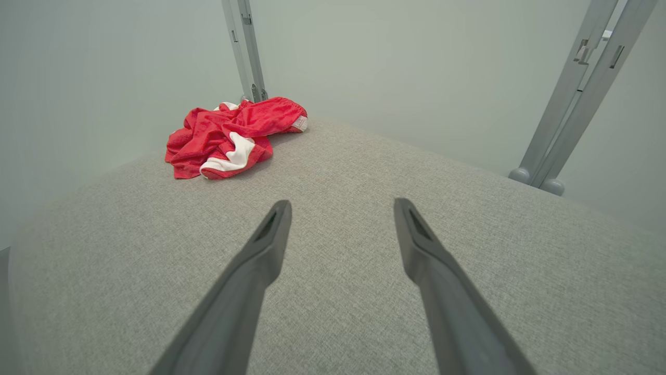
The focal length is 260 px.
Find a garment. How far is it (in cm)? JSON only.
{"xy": [220, 144], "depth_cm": 34.8}
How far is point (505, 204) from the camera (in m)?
0.287
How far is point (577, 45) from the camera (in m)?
0.418
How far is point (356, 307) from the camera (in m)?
0.195
